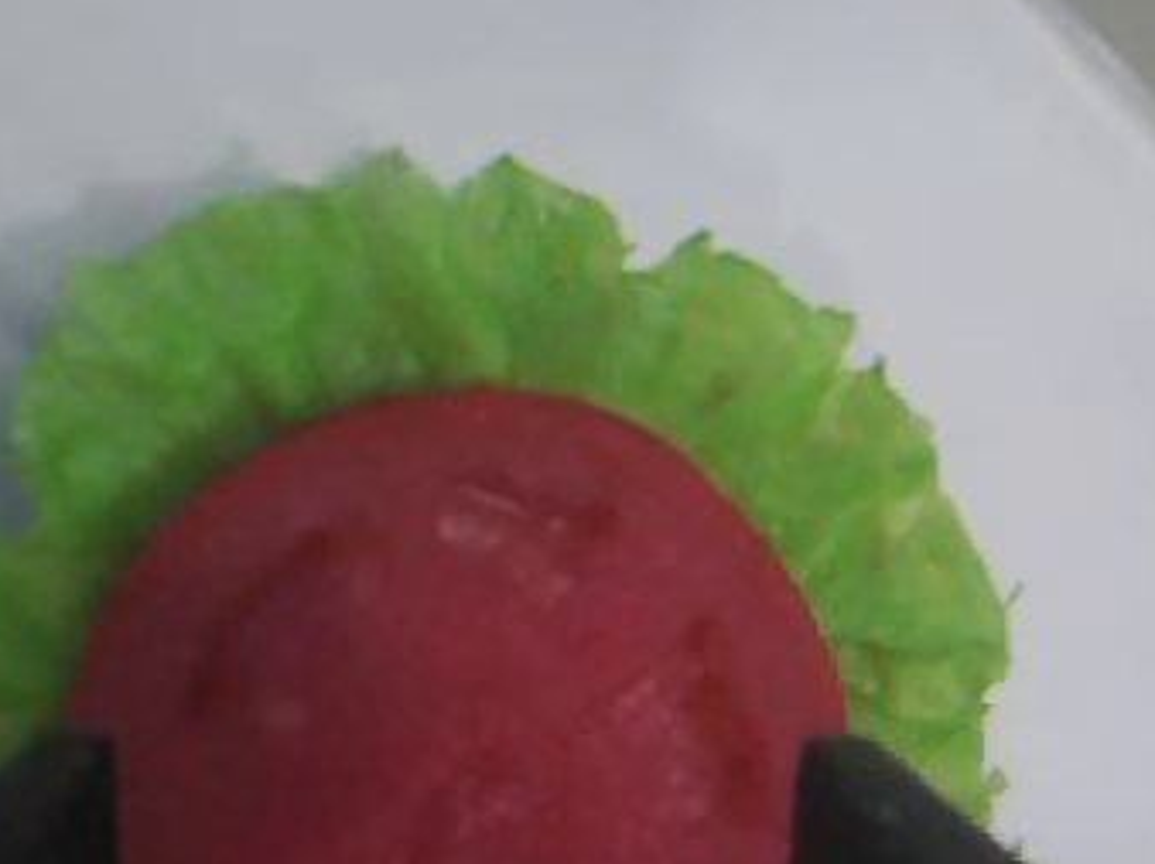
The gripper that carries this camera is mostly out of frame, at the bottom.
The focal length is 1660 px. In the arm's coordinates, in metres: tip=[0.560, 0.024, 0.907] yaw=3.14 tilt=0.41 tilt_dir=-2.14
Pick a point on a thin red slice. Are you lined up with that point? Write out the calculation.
Thin red slice: pixel (452, 688)
Spot straight below the gripper: (407, 805)
Gap right in the picture ≈ 0.004 m
Gap up in the picture ≈ 0.010 m
Picture right, in the arm's axes = (cos(yaw), sin(yaw)) = (cos(3.14), sin(3.14)) = (-1.000, 0.002)
Picture up, in the arm's axes = (-sin(yaw), cos(yaw)) = (-0.002, -1.000)
Move = gap right × picture right + gap up × picture up = 0.004 × (-1.000, 0.002) + 0.010 × (-0.002, -1.000) = (-0.004, -0.010) m
Target = tip + move = (0.560, 0.024) + (-0.004, -0.010) = (0.556, 0.014) m
Distance to move = √((-0.004)² + (-0.010)²) = 0.011 m
Lined up (within 0.02 m)? 0.011 < 0.02, so yes
